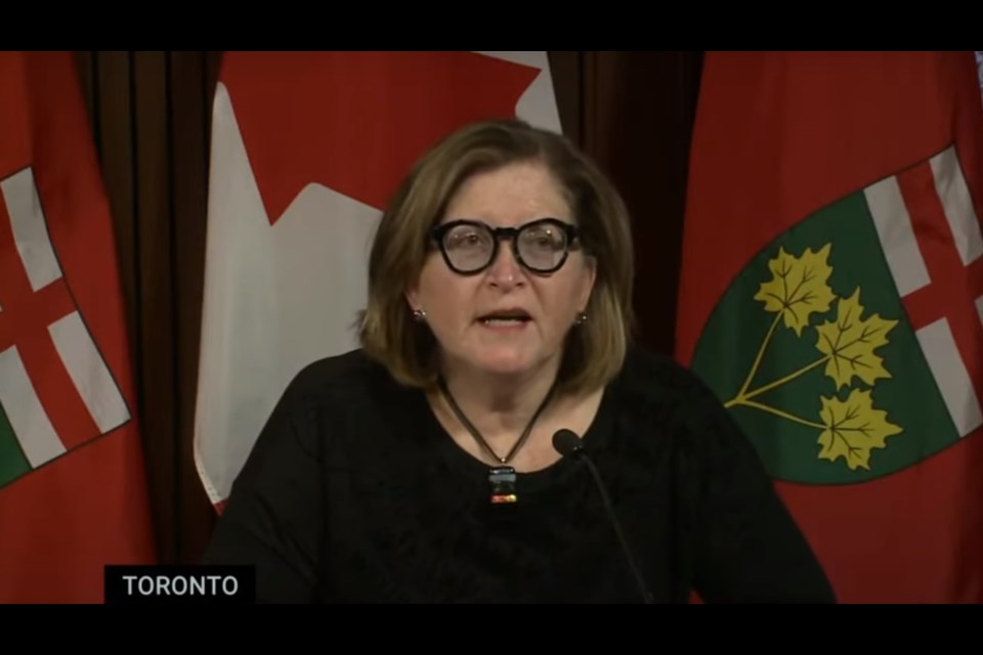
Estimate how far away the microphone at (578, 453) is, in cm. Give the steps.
Opposite edges: (557, 430), (654, 602)
Physical size across the line of sight ≈ 17.0 cm
Size in the image = sqrt((654 - 557)^2 + (602 - 430)^2) = 197 px
Focal length ≈ 4810 px
Depth = focal length * physical size / size in the image = 4810 * 17.0 / 197 = 415.1 cm
